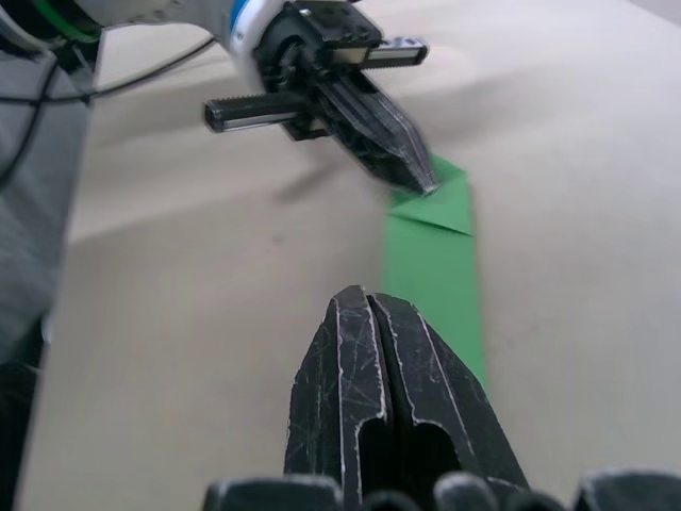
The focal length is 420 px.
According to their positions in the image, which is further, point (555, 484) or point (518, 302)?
point (518, 302)

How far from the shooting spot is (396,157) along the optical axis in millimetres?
179

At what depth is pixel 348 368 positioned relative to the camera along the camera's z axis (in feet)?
0.217

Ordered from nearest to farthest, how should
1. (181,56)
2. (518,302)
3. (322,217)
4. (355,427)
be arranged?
(355,427)
(518,302)
(322,217)
(181,56)

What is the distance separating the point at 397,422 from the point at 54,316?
188mm

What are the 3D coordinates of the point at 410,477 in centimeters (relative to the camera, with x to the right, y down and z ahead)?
(1.0, 3.3, 6.0)

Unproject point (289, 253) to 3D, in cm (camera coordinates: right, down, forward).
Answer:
(-2.3, 0.1, 18.9)

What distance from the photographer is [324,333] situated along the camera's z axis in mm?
76

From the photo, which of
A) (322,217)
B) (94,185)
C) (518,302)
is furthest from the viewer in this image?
(94,185)

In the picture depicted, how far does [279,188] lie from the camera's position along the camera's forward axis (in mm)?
218

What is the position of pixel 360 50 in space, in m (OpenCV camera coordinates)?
(0.008, -0.089, 0.184)

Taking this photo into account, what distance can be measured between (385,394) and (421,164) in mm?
136

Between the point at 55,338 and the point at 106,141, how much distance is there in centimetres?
14.7

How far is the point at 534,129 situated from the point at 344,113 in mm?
103

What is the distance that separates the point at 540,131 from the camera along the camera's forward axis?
0.214 meters

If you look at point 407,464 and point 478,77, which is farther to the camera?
point 478,77

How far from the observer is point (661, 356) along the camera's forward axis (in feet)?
0.447

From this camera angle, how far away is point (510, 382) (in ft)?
0.456

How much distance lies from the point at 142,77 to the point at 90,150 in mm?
86

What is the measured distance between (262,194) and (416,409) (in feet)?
0.572

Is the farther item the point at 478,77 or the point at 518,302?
the point at 478,77

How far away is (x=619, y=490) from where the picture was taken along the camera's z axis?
0.142 feet

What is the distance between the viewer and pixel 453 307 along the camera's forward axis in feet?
0.509
